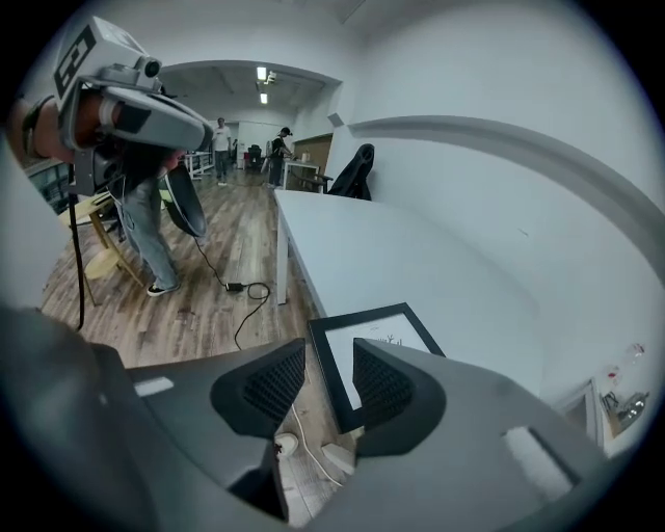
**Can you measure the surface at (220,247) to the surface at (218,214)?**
0.93 m

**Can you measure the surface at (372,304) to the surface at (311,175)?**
4.21 m

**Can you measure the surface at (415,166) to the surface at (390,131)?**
0.61 m

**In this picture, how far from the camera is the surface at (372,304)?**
0.24 m

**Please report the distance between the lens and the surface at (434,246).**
0.55 m

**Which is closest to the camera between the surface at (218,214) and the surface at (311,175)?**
the surface at (218,214)

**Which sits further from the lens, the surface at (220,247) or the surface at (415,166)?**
the surface at (220,247)

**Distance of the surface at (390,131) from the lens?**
1.33 m

